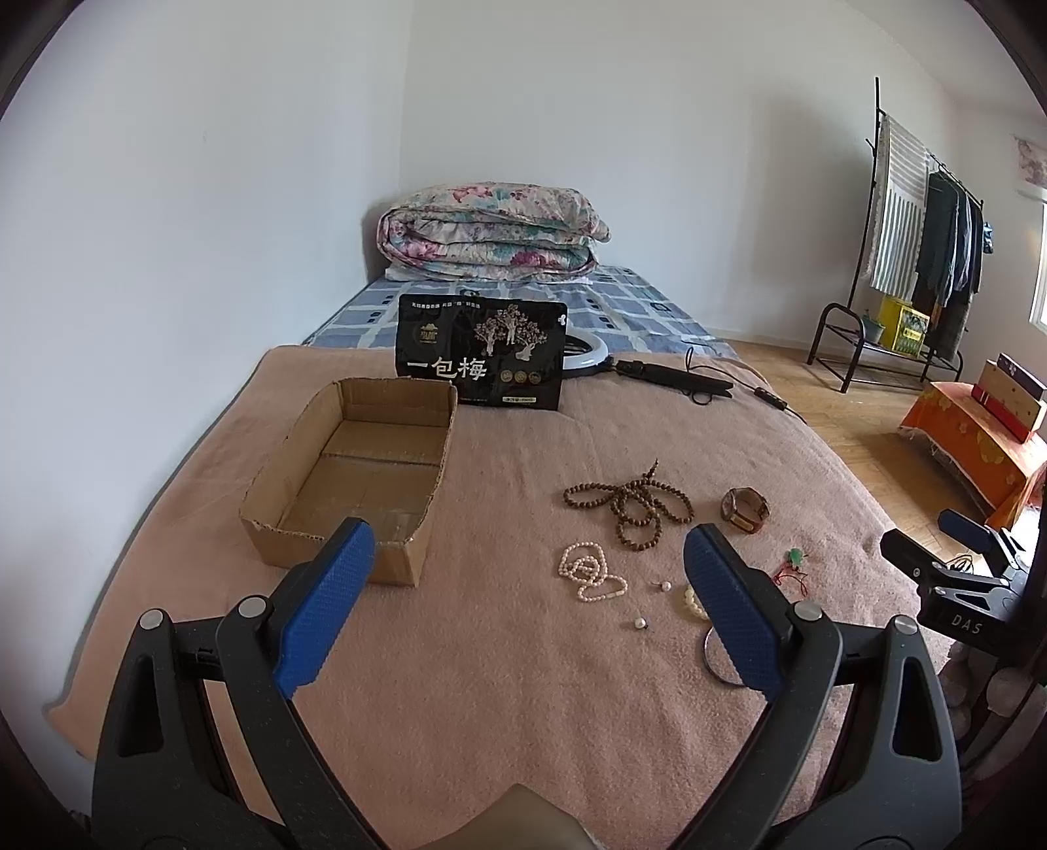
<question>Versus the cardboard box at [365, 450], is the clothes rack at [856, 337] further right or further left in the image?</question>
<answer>right</answer>
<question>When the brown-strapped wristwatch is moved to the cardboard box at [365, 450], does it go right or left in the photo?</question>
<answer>left</answer>
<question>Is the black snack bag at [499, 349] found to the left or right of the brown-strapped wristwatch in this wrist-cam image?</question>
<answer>left</answer>
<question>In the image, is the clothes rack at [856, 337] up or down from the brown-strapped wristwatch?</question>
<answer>up</answer>
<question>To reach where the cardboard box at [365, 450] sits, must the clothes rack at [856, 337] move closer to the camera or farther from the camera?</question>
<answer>closer</answer>
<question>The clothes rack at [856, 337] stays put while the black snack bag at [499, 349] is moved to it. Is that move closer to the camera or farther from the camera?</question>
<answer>farther</answer>
